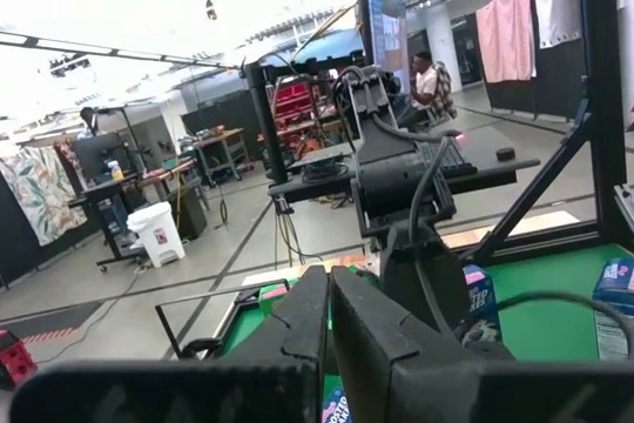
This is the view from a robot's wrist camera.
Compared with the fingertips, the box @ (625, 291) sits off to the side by 0.316 metres right.
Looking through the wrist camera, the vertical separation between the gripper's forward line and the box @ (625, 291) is 0.142 metres down.
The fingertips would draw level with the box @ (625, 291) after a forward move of 0.228 metres.
